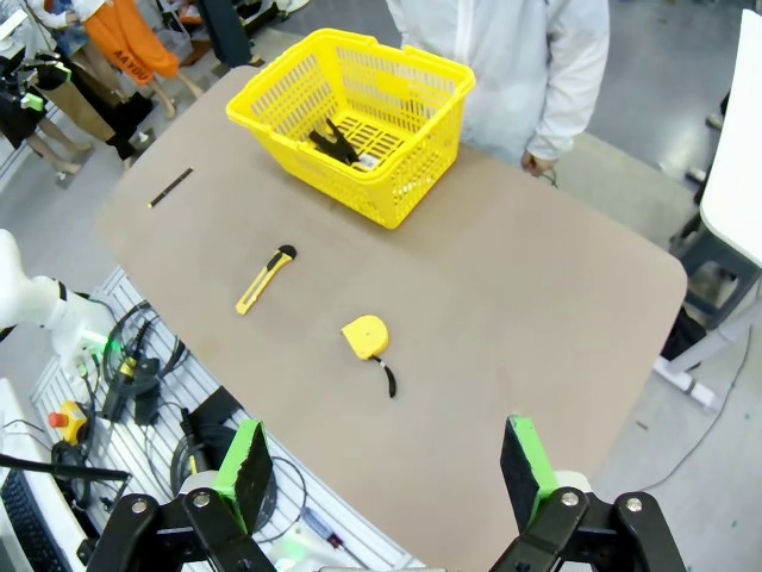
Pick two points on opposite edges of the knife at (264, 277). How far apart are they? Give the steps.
Physical span ~ 14.6 cm
Edge pixels: (235, 311), (292, 247)
Span in pixels = sqrt((292 - 235)**2 + (311 - 247)**2) = 86 px
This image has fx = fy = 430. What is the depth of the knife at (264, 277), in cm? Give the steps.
Depth = focal length * physical span / span in pixels = 430 * 14.6 / 86 = 73.0 cm
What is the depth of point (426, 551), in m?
0.505
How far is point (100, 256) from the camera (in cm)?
215.8
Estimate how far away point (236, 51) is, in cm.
231.5
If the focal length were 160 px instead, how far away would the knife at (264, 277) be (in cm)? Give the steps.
Depth = focal length * physical span / span in pixels = 160 * 14.6 / 86 = 27.2 cm
